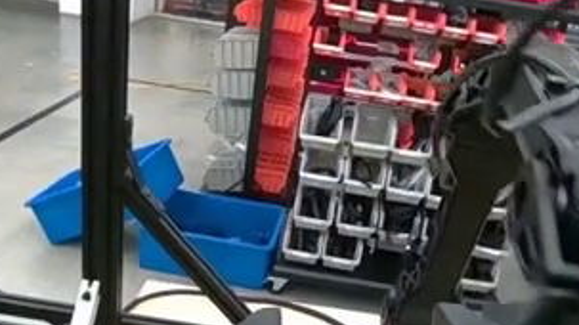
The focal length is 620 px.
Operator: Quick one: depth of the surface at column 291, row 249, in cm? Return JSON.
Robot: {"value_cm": 246.3}
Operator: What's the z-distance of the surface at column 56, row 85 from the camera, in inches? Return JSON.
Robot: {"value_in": 186.7}
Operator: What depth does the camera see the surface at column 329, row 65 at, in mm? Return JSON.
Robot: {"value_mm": 2457}
